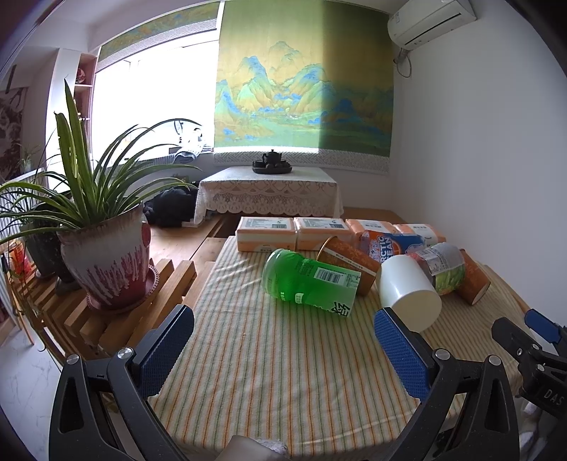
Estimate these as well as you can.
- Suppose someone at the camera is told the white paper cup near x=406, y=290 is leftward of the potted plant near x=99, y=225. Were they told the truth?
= no
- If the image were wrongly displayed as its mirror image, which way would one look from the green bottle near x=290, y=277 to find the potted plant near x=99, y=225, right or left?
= right
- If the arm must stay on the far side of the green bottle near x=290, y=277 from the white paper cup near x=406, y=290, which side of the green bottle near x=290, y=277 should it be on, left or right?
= left
